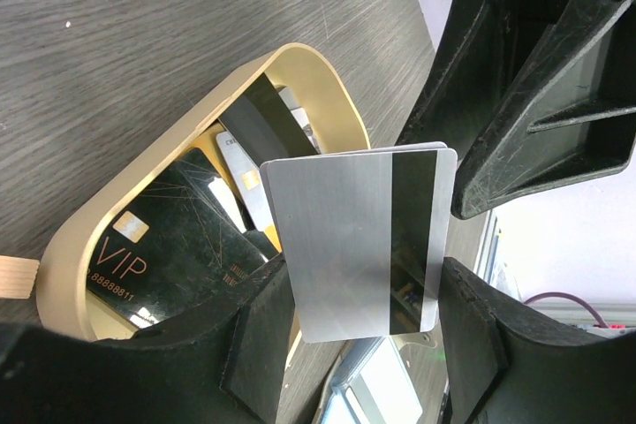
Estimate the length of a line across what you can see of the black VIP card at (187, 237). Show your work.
True size ~ 7.0 cm
Edges: (104, 300), (236, 200)
Size in pixels = sqrt((236 - 104)**2 + (300 - 200)**2) = 166 px
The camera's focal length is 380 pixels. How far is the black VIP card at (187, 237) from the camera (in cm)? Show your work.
Depth = focal length * true size / size in pixels = 380 * 7.0 / 166 = 16.0 cm
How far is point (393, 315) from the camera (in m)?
0.145
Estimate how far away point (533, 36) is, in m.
0.155
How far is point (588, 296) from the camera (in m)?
0.749
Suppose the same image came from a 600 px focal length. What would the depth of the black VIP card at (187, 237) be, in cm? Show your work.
Depth = focal length * true size / size in pixels = 600 * 7.0 / 166 = 25.3 cm
